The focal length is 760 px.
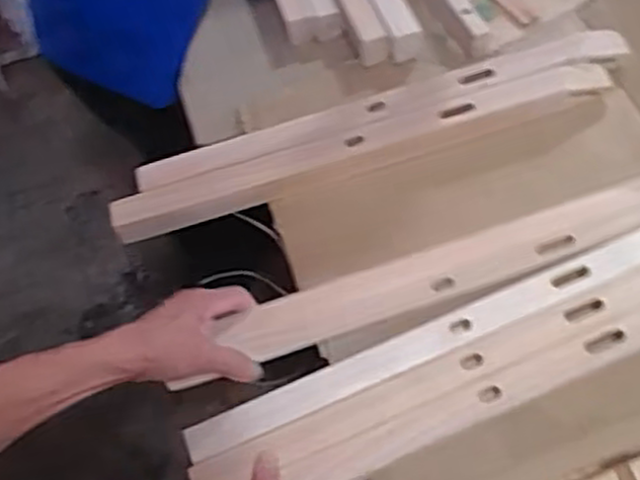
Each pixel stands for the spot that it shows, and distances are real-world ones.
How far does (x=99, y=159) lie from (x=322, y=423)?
4.641 feet

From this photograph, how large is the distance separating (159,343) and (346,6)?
1.540 ft

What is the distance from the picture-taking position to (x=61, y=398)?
612 mm

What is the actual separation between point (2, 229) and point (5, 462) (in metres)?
0.576

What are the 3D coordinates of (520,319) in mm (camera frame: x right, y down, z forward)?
(184, 73, 690)

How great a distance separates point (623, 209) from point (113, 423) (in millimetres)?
1155

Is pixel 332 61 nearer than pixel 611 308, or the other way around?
pixel 611 308

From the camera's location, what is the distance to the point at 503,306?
27.46 inches

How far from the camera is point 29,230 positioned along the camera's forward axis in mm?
1808

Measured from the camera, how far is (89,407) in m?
1.543

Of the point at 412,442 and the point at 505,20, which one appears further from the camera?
the point at 505,20

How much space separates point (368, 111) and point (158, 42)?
0.266 metres

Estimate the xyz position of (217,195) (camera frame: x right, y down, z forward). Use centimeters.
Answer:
(-10.8, -4.6, 80.6)

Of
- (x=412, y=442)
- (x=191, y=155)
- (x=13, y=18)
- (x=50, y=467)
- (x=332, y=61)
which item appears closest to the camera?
(x=412, y=442)

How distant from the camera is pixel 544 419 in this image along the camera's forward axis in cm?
68.5

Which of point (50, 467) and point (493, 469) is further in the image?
point (50, 467)

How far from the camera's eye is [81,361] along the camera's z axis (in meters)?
0.619

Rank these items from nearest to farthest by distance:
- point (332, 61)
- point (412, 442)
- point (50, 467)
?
point (412, 442)
point (332, 61)
point (50, 467)

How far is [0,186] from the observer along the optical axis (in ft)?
6.303

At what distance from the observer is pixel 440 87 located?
0.812 metres

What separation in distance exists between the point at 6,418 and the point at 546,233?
19.29 inches

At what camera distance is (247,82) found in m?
0.927

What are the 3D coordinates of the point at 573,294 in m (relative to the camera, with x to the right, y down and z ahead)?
(0.235, 0.050, 0.691)
